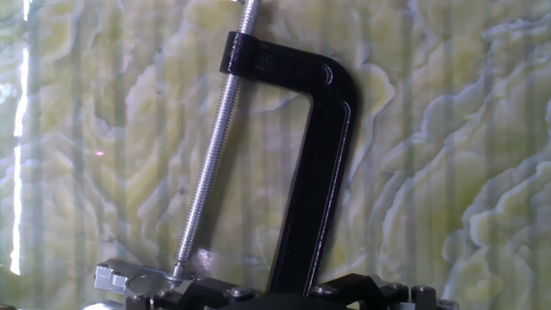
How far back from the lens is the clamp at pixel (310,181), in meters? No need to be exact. approx. 0.42 m
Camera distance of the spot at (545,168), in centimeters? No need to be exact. approx. 42 cm
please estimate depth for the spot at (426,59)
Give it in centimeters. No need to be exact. approx. 43 cm
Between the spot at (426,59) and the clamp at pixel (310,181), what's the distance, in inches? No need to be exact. approx. 7 in
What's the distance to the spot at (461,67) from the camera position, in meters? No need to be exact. approx. 0.43 m
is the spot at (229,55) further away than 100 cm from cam no
